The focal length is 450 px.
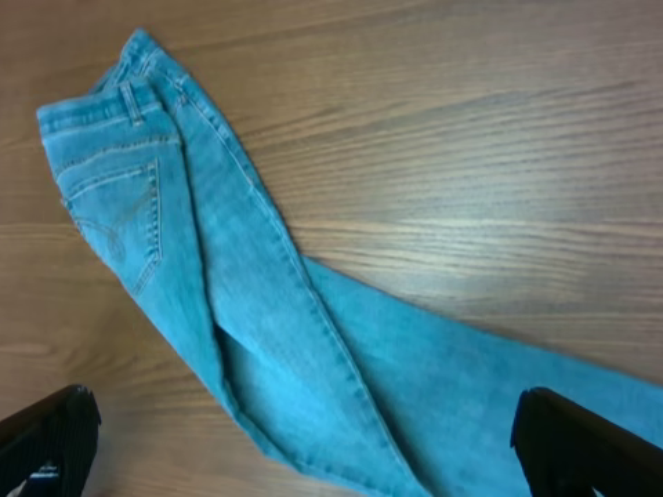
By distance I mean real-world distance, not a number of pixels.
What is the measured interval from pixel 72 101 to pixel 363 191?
1.214 feet

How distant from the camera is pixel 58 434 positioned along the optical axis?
0.255ft

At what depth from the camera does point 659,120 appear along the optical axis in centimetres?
39.1

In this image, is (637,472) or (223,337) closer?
(637,472)

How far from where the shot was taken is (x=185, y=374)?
1.664 ft

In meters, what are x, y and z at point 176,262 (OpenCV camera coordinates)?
(-0.163, 0.015, 0.460)

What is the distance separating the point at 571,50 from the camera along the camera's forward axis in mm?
411

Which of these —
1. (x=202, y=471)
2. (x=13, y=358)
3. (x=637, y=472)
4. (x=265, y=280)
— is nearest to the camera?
(x=637, y=472)

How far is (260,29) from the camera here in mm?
500

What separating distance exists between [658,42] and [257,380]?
0.484m

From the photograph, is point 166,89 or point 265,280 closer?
point 265,280

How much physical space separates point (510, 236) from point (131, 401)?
1.514 ft

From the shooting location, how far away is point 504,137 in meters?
0.424

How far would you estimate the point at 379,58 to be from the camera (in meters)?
0.460

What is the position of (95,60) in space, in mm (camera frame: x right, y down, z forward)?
(-309, -247, 565)

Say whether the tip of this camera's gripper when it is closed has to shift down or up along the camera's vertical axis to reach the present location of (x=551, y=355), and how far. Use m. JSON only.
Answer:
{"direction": "down", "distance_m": 0.060}

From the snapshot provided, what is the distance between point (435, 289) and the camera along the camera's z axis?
17.14 inches

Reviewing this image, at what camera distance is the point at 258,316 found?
0.457m

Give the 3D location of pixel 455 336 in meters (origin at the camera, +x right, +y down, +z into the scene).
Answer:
(0.115, 0.082, 0.427)

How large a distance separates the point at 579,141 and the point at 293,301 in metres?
0.302

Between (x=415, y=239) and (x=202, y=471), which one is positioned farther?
(x=202, y=471)

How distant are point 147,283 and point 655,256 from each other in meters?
0.477

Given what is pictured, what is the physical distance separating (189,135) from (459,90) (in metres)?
0.295

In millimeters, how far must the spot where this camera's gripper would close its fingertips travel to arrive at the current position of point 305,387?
385

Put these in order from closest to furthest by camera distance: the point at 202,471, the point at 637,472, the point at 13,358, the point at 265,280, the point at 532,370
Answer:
the point at 637,472 → the point at 532,370 → the point at 265,280 → the point at 202,471 → the point at 13,358

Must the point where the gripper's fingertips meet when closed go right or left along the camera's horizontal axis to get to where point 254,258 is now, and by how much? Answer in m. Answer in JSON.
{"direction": "left", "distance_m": 0.075}

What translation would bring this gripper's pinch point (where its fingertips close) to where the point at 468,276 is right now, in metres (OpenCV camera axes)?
(0.134, -0.008, 0.333)
